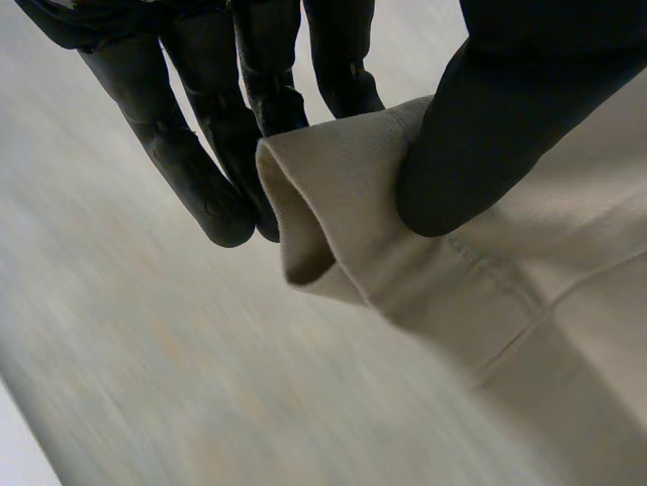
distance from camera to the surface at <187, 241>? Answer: 0.653 metres
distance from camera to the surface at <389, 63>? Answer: 0.781 metres
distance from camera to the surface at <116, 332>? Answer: 0.637 metres
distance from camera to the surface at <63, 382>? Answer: 0.627 metres
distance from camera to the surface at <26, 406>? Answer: 0.621 metres
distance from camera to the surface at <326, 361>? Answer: 0.621 metres
